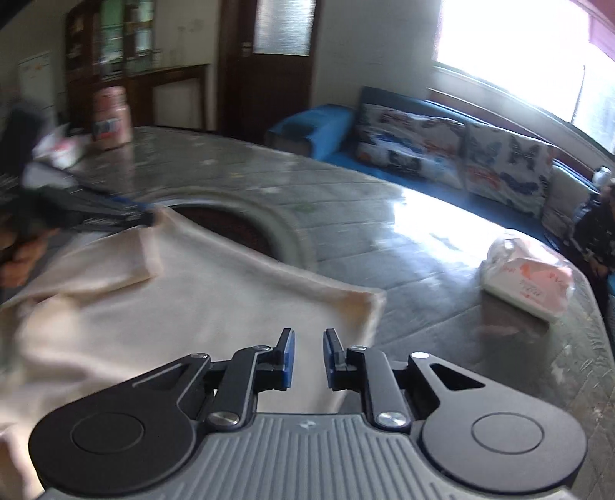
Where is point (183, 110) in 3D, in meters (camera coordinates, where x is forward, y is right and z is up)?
(2.102, -1.097, 1.394)

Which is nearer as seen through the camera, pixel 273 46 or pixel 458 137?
pixel 458 137

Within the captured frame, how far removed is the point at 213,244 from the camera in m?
0.302

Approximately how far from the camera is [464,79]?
5.557 feet

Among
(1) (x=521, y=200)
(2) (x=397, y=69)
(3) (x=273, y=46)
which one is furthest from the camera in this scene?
(3) (x=273, y=46)

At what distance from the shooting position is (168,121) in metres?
2.183

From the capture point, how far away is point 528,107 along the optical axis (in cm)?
155.3

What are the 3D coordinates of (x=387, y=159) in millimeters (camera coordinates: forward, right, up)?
(1353, 410, 547)

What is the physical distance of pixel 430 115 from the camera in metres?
1.431

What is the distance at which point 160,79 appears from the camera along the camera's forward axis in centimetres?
154.9

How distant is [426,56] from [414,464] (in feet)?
6.641

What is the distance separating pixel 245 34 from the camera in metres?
1.805

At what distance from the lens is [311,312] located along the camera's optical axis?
0.243 m

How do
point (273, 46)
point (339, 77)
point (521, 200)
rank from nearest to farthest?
point (521, 200)
point (339, 77)
point (273, 46)

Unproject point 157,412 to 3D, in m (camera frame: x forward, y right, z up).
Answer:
(0.053, -0.035, -0.034)

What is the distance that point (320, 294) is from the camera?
0.261 meters

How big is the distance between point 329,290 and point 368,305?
41 mm

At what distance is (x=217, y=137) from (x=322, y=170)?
10.82 inches

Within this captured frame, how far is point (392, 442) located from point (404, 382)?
0.131 feet

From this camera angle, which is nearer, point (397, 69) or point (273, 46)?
point (397, 69)

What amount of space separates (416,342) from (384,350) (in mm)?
34

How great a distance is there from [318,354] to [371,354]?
126 millimetres
